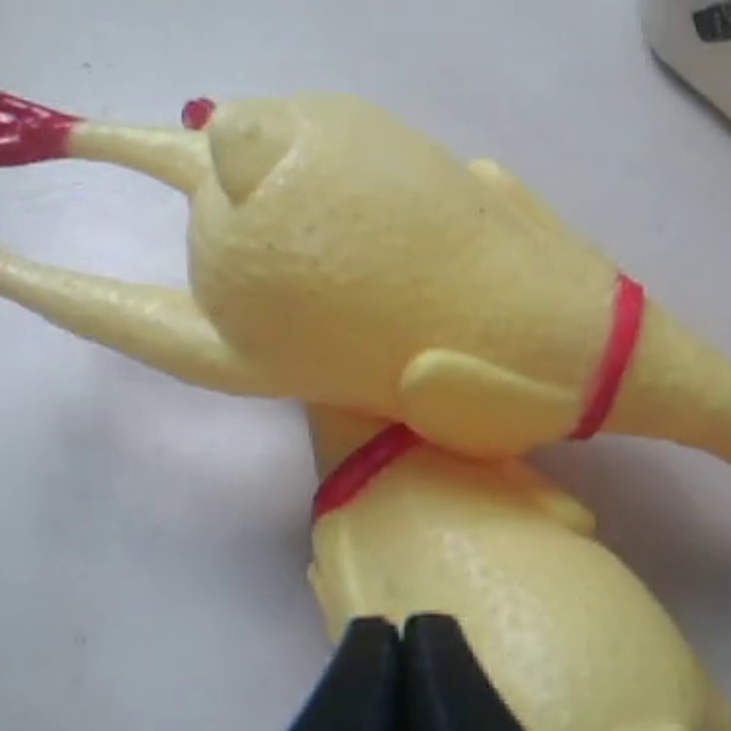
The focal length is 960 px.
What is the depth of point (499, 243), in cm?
24.6
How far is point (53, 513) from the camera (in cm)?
32.5
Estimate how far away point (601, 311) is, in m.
0.251
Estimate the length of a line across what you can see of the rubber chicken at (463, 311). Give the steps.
True size ~ 7.7 cm
Edge pixels: (430, 441), (501, 169)
Size in the image = sqrt((501 - 430)**2 + (441 - 169)**2) = 281 px
